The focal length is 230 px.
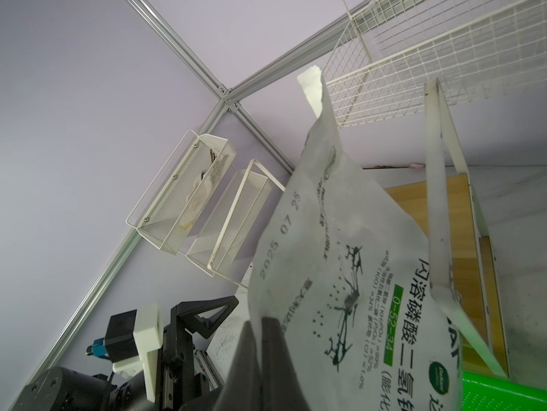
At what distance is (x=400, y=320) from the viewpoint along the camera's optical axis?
0.153m

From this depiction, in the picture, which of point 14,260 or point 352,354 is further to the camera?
point 14,260

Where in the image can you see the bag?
(342, 267)

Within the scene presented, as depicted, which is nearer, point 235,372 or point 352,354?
point 235,372

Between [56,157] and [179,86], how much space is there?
0.375 meters

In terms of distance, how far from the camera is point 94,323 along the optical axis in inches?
24.14

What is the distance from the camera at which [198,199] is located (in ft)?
2.064

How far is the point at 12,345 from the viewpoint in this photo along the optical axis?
52.1 centimetres

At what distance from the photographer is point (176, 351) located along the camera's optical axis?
264mm

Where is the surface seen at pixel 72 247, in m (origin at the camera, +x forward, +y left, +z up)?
(0.573, 0.530, -0.104)

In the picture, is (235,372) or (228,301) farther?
(228,301)

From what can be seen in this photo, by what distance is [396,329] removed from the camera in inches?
5.93

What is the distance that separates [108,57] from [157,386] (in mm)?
718

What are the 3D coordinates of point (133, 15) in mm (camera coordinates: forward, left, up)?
(602, 389, 491)

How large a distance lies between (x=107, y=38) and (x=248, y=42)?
382mm

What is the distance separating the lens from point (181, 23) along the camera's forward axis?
0.604m

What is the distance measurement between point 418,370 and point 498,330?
32.5cm

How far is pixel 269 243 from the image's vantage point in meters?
0.093
